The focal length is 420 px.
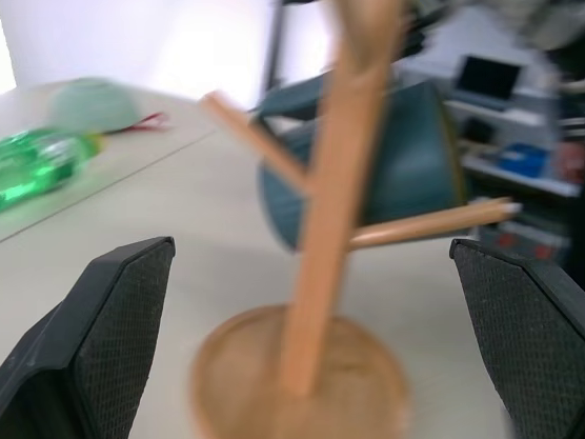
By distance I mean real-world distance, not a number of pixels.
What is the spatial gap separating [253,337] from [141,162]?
1.116 feet

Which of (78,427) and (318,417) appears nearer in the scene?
(78,427)

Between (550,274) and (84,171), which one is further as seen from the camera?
(84,171)

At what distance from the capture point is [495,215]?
164 mm

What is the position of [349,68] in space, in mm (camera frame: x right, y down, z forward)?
(21, -56, 154)

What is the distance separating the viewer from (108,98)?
60.3cm

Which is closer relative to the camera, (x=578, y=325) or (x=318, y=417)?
(x=578, y=325)

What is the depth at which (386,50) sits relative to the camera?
0.150 m

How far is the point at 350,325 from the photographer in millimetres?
287

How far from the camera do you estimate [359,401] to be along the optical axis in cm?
23.5

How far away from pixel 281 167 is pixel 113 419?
0.135 m

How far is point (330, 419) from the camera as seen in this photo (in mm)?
222

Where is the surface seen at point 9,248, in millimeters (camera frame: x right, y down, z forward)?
(-233, 24, 334)

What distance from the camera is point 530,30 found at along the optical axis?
0.328 meters

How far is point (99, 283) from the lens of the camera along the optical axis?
0.070 meters

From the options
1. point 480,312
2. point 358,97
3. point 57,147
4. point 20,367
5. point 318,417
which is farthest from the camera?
point 57,147

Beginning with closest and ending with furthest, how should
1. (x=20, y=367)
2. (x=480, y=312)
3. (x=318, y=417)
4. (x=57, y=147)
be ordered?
(x=20, y=367), (x=480, y=312), (x=318, y=417), (x=57, y=147)

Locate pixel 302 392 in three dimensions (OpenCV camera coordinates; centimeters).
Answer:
(0.5, 9.5, 23.0)

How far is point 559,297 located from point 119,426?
7.6 centimetres

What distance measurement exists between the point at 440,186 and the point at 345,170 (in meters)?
0.044

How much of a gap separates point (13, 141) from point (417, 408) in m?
0.411

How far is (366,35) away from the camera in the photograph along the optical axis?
0.146 metres

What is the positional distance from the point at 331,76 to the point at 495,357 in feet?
0.373
